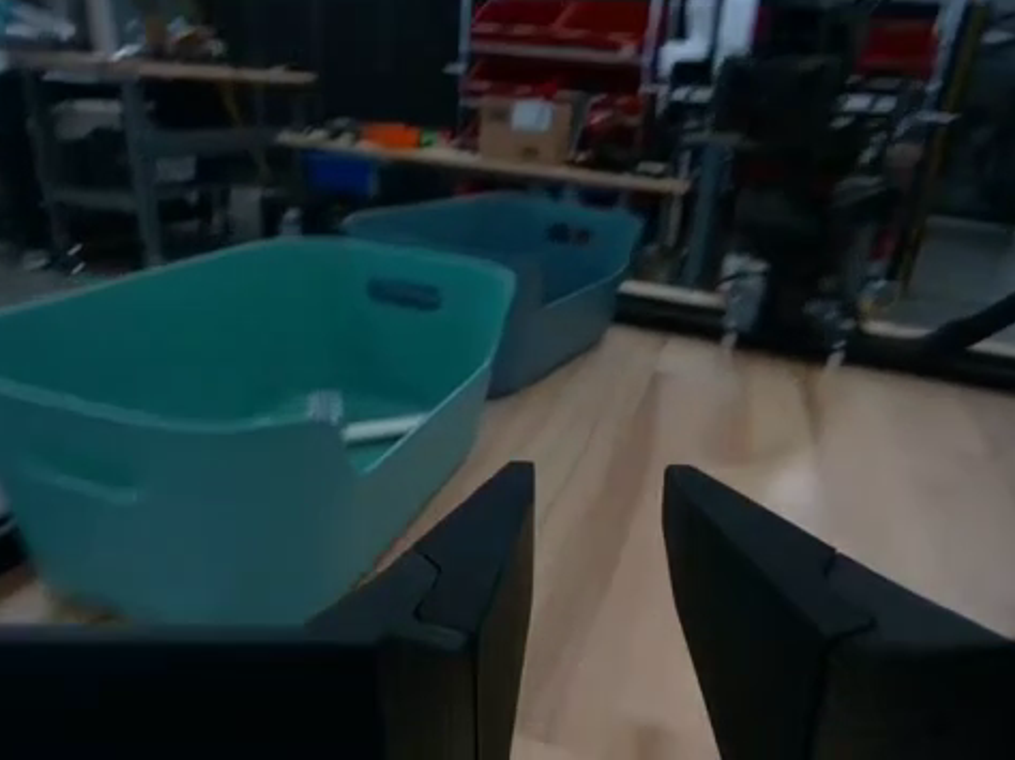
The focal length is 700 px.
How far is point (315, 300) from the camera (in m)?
0.504
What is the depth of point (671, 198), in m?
2.908
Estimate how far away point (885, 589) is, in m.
0.066
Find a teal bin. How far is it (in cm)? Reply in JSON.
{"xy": [208, 512], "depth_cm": 25.7}
